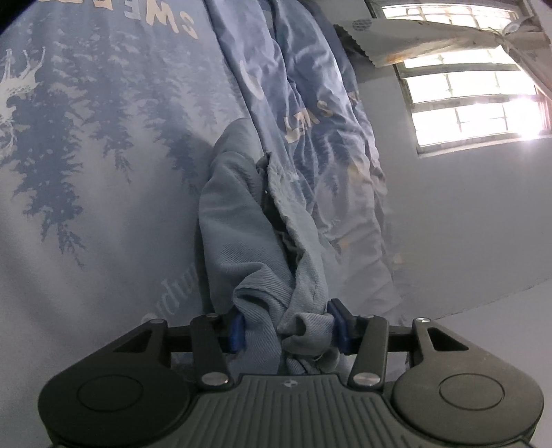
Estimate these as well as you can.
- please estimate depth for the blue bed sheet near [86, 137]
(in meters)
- Roughly 0.125 m.
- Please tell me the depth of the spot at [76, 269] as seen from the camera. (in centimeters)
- Roughly 11.2 cm.
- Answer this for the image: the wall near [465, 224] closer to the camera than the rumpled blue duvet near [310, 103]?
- No.
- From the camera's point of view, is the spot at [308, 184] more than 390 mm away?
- Yes.
